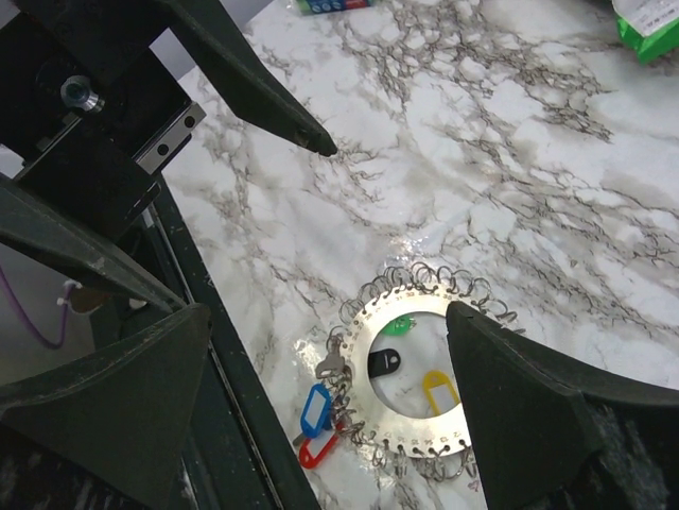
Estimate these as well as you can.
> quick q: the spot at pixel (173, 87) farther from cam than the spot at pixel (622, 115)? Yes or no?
no
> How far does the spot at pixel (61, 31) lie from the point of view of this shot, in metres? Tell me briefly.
Roughly 0.157 metres from the viewpoint.
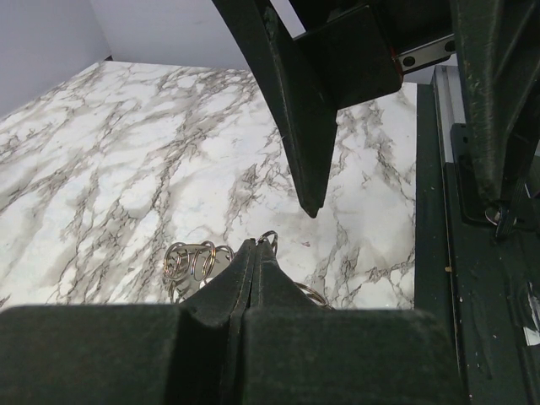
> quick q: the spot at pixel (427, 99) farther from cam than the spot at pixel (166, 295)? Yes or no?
yes
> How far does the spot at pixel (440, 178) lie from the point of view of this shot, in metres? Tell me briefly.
Roughly 0.417 metres from the viewpoint.
